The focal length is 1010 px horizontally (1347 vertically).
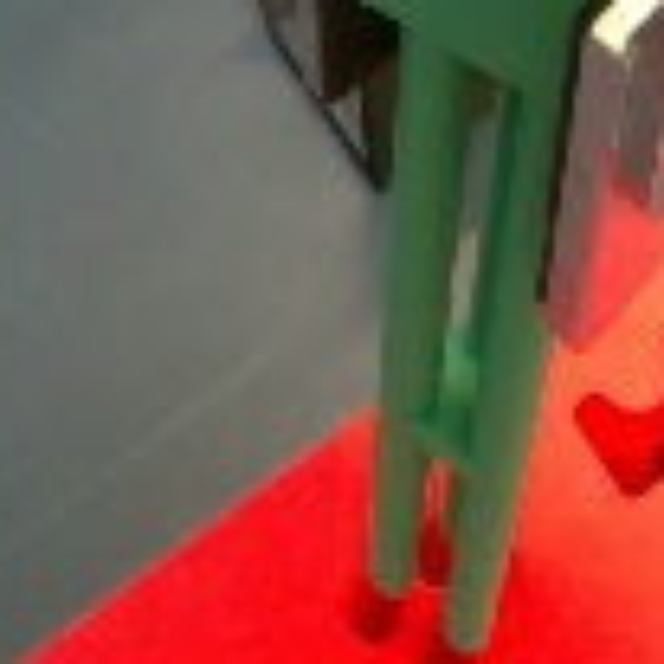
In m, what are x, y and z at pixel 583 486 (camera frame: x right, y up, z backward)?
(0.064, -0.030, -0.253)

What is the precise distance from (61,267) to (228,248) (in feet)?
0.205

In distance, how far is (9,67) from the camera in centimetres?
43.3

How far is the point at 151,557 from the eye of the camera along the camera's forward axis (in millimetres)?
318

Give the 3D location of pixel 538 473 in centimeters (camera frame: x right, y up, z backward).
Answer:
(5.3, -2.7, -25.6)

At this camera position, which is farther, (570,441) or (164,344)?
(164,344)

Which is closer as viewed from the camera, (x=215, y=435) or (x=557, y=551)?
(x=557, y=551)

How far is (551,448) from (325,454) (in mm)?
59

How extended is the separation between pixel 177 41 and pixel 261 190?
77 mm

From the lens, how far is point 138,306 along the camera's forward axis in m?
0.366

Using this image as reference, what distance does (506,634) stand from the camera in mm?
238

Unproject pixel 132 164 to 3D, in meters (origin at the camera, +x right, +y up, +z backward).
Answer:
(-0.076, 0.048, -0.398)

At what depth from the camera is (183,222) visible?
381 millimetres

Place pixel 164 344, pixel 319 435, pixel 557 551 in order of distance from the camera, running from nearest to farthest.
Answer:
pixel 557 551
pixel 319 435
pixel 164 344

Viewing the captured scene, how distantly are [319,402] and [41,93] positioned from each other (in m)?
0.170

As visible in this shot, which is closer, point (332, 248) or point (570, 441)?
point (570, 441)

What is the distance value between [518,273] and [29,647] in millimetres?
209

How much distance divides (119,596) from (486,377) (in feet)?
0.401

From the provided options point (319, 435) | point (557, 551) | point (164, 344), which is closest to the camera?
point (557, 551)

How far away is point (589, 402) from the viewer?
266 mm

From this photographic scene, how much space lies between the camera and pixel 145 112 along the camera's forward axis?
0.411 metres

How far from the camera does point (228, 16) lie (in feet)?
1.414

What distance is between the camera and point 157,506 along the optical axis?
32.7 cm
